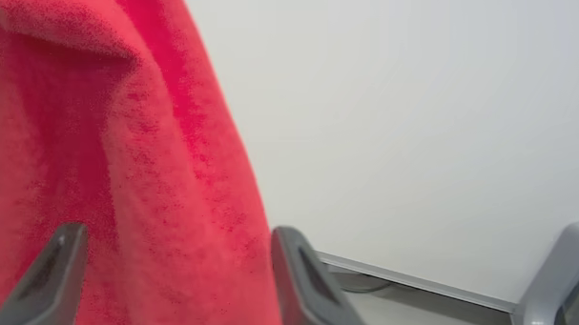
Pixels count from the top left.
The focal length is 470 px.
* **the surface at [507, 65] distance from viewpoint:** 0.61 metres
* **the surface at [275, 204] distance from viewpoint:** 0.76 metres
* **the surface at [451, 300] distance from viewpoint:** 0.86 metres
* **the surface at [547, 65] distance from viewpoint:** 0.60 metres
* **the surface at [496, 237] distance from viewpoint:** 0.72 metres
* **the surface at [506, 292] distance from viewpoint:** 0.76 metres
